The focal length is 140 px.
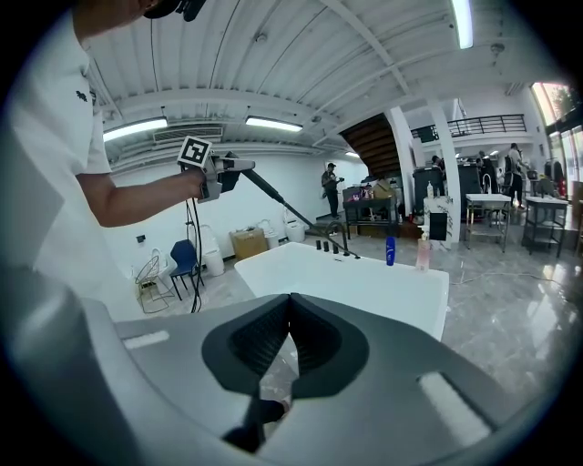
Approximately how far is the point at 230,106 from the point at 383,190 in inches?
127.66

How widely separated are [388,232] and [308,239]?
1.960 meters

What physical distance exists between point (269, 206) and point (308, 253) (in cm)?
254.8

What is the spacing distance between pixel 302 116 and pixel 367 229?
290.7cm

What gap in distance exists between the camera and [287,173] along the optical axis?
3.866m

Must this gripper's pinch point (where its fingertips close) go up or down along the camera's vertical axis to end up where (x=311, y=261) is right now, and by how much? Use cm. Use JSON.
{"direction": "down", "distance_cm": 26.6}

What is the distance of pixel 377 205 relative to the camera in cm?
225.9

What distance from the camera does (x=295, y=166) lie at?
4.002m

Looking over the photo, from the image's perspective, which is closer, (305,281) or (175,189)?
(175,189)

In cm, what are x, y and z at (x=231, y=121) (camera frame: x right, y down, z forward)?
(-107.9, -191.6, 200.2)

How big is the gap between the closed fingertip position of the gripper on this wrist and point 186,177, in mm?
334

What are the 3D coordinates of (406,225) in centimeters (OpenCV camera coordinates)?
(220.8, -4.6, 219.7)

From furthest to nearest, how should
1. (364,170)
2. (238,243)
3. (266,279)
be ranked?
(364,170) > (238,243) > (266,279)

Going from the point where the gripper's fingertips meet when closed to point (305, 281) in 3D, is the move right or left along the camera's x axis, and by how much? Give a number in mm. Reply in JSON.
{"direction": "right", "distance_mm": 148}

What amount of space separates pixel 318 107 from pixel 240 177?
2.344m

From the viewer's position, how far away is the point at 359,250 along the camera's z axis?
230.7cm

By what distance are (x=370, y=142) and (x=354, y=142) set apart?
441 mm

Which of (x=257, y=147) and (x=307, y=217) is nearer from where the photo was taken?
(x=257, y=147)

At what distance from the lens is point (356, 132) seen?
3057mm

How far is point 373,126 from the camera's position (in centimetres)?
264.5

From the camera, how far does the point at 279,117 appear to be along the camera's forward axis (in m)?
2.434

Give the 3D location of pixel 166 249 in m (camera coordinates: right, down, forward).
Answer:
(-2.673, 0.474, 2.315)

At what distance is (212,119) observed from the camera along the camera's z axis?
1.891m

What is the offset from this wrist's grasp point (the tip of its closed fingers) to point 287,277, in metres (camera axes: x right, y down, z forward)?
(-0.041, 0.485, 1.338)

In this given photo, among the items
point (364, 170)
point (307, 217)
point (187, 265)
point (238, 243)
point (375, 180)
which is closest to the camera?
point (187, 265)

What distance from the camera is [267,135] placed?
3.101m

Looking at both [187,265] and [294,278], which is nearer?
[294,278]
